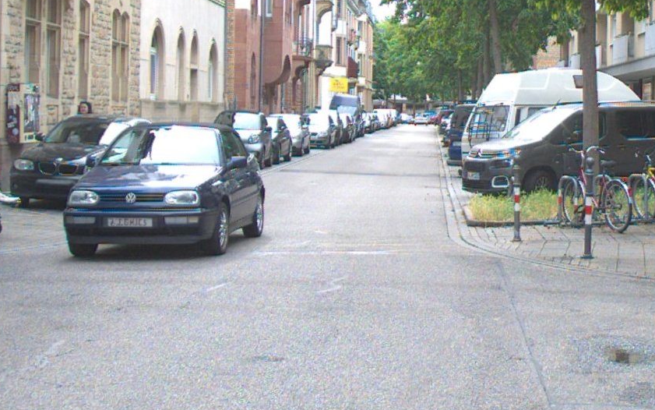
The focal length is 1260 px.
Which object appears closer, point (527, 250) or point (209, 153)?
point (527, 250)

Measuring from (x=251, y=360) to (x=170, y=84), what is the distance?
31338 mm

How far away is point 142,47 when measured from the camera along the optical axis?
34.8 meters

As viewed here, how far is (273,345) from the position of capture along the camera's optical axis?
326 inches

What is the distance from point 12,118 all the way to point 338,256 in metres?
11.6

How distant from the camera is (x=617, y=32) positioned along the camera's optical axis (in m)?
55.5

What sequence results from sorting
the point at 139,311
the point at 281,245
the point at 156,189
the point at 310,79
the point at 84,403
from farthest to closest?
the point at 310,79, the point at 281,245, the point at 156,189, the point at 139,311, the point at 84,403

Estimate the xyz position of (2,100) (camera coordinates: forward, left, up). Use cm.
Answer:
(2317, 569, 180)

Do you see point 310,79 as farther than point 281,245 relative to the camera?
Yes

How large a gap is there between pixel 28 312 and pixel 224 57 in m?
38.9

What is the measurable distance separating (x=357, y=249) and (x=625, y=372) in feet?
23.1

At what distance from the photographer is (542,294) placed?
33.9 ft

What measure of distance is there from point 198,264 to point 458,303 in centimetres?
380

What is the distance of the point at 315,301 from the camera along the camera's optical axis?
10052 millimetres

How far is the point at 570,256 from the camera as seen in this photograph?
44.6 ft

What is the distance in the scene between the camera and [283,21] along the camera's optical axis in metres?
57.7

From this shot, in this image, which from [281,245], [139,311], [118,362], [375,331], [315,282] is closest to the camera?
[118,362]

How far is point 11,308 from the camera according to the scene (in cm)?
1000

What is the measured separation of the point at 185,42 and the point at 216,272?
29.3 metres

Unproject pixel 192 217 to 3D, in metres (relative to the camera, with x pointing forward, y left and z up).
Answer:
(13.80, 1.42, -0.11)

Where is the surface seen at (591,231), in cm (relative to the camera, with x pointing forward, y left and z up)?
(1599, -338, -35)

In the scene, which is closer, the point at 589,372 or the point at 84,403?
the point at 84,403

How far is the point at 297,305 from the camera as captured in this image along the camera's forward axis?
9841 millimetres
